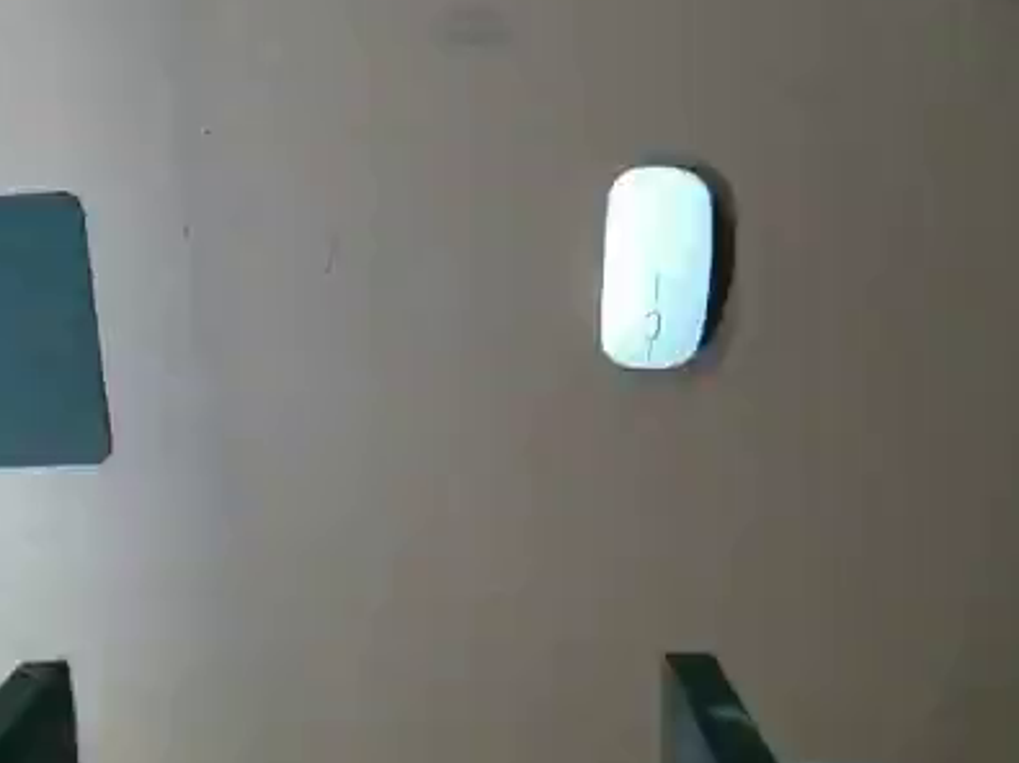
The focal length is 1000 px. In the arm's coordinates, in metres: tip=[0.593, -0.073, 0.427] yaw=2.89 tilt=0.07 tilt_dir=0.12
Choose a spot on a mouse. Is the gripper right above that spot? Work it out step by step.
Mouse: at (659, 266)
Where the gripper would land: (468, 304)
Offset right in the picture ≈ 0.103 m
Offset up in the picture ≈ 0.023 m
Picture right, in the arm's axes = (cos(yaw), sin(yaw)) = (cos(2.89), sin(2.89)) = (-0.969, 0.249)
Picture up, in the arm's axes = (-sin(yaw), cos(yaw)) = (-0.249, -0.969)
Move = offset right × picture right + offset up × picture up = 0.103 × (-0.969, 0.249) + 0.023 × (-0.249, -0.969) = (-0.106, 0.003) m
Goal = tip + move = (0.593, -0.073) + (-0.106, 0.003) = (0.487, -0.070) m
Length of the move = √((-0.106)² + 0.003²) = 0.106 m
Lined up (within 0.02 m)? 0.106 ≥ 0.02, so no
